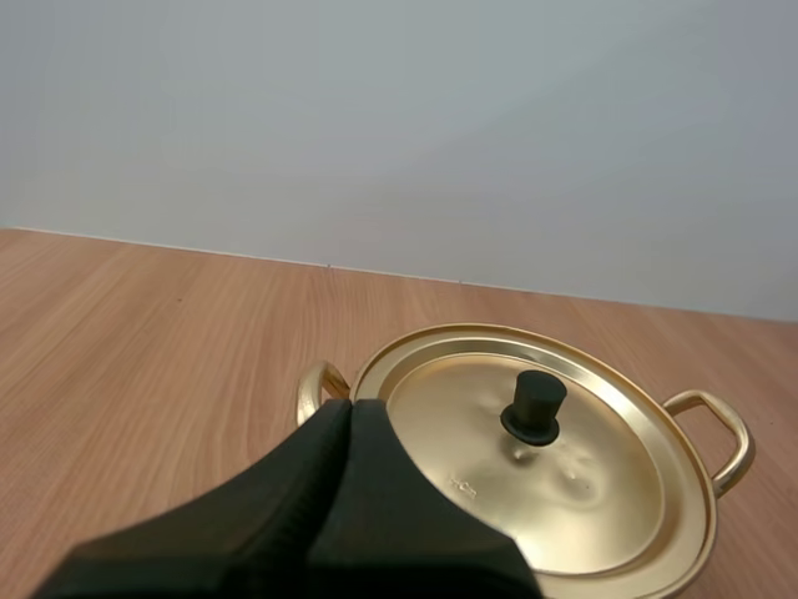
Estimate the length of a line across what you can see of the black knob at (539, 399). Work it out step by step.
Physical size ≈ 3.3 cm
Opposite edges: (522, 441), (551, 374)
Apparent size = √((551 - 522)² + (441 - 374)²) = 73 px
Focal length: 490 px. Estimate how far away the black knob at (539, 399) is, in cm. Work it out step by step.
Distance = focal length × physical size / apparent size = 490 × 3.3 / 73 = 22.2 cm
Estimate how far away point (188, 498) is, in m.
0.249
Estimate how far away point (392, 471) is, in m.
0.081
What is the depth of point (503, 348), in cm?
29.2
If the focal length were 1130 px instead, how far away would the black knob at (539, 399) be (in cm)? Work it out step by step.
Distance = focal length × physical size / apparent size = 1130 × 3.3 / 73 = 51.1 cm
